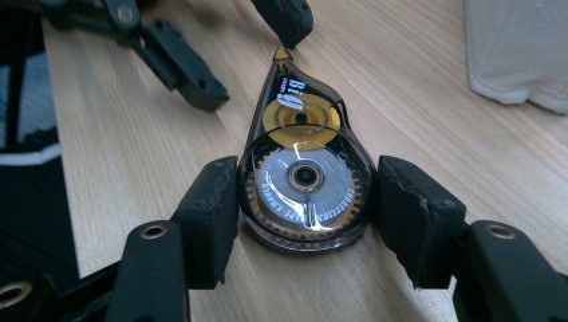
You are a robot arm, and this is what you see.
Query: What is the depth value of pixel (x=114, y=140)? [meters] Leave out the unit.
Result: 0.141
Query: Length of the straight line joining pixel (x=103, y=203) and pixel (x=114, y=167)? [meters] Leave out the unit.
Result: 0.018
Query: What is the direct line distance between pixel (x=52, y=51) and pixel (x=391, y=281)? [meters] Leave out the unit.
Result: 0.230
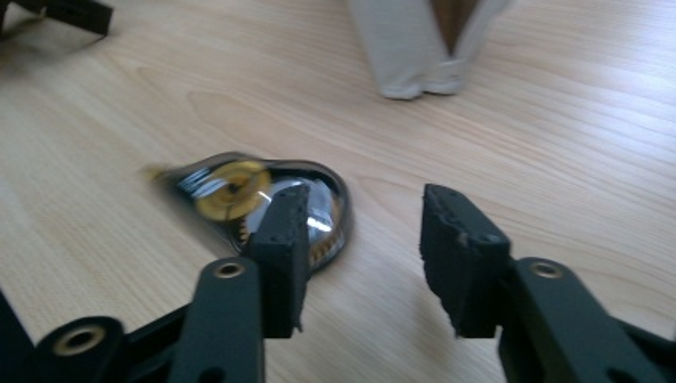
Query: What is the depth value of pixel (x=455, y=350)? [meters] Leave out the unit.
Result: 0.108
Query: Length of the straight line joining pixel (x=424, y=300) and pixel (x=455, y=350)? [meters] Leave out the unit.
Result: 0.018
Query: What is the direct line distance between pixel (x=636, y=74) and pixel (x=439, y=323)? [meters] Leave out the unit.
Result: 0.164
